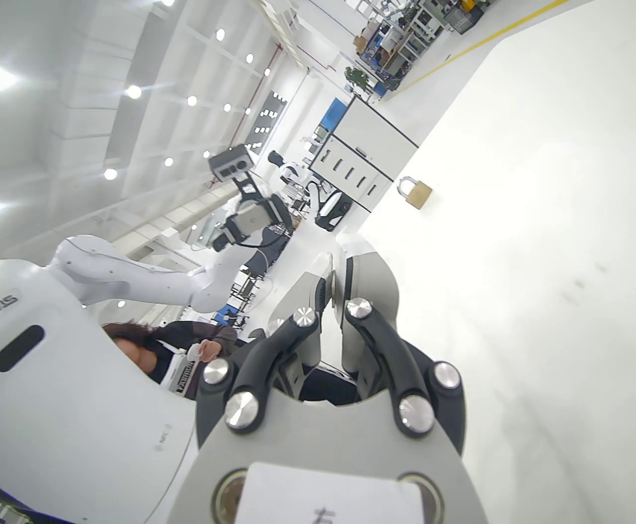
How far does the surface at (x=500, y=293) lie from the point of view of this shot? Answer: The surface at (x=500, y=293) is at a depth of 21.7 cm.
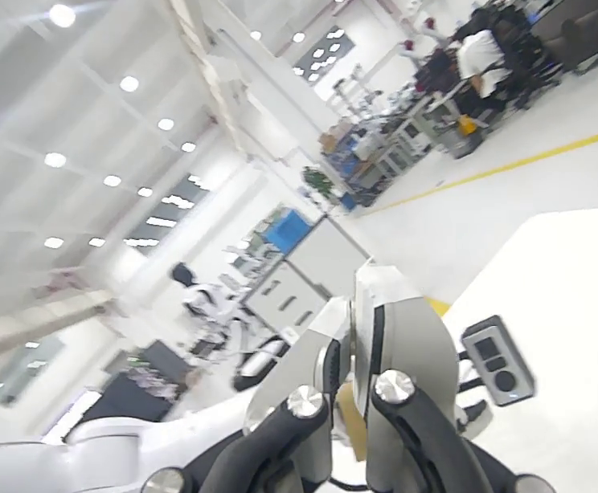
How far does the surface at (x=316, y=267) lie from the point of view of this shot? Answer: The surface at (x=316, y=267) is at a depth of 250.7 cm.
